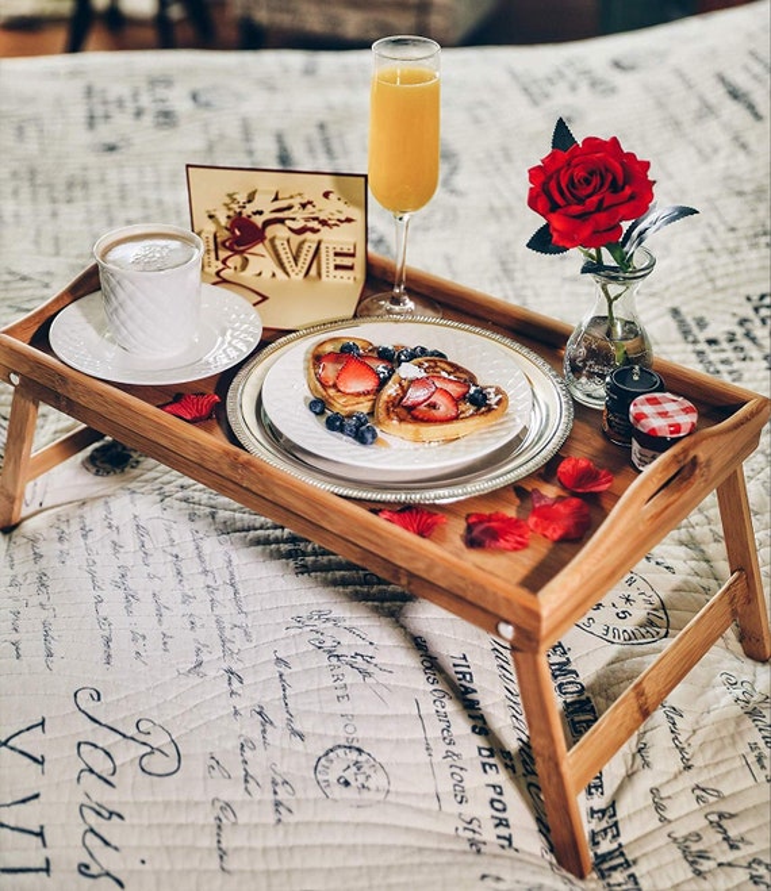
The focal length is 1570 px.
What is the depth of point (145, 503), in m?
1.206
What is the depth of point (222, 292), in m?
1.168
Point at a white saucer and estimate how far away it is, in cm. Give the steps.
Position in the image: (127, 368)
Opposite edges: (52, 346), (260, 335)
Size in the image = √((260 - 52)² + (346 - 335)²) = 208 px
Actual size ≈ 14.7 cm
Depth = focal length × actual size / size in the image = 1570 × 14.7 / 208 = 111.0 cm
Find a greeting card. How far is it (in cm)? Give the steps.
Position in the image: (283, 239)
Opposite edges: (188, 185), (363, 284)
Size in the image = √((363 - 188)² + (284 - 185)²) = 201 px
Actual size ≈ 15.1 cm
Depth = focal length × actual size / size in the image = 1570 × 15.1 / 201 = 117.9 cm
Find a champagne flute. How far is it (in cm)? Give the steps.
Position in the image: (403, 152)
Opposite edges: (398, 317), (409, 35)
Size in the image = √((409 - 398)² + (317 - 35)²) = 282 px
Actual size ≈ 20.8 cm
Depth = focal length × actual size / size in the image = 1570 × 20.8 / 282 = 115.8 cm
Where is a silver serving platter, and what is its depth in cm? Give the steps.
Position in the image: (402, 492)
Opposite edges: (229, 419), (570, 430)
Size in the image = √((570 - 229)² + (430 - 419)²) = 341 px
Actual size ≈ 22.0 cm
Depth = focal length × actual size / size in the image = 1570 × 22.0 / 341 = 101.3 cm
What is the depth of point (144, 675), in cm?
104.8
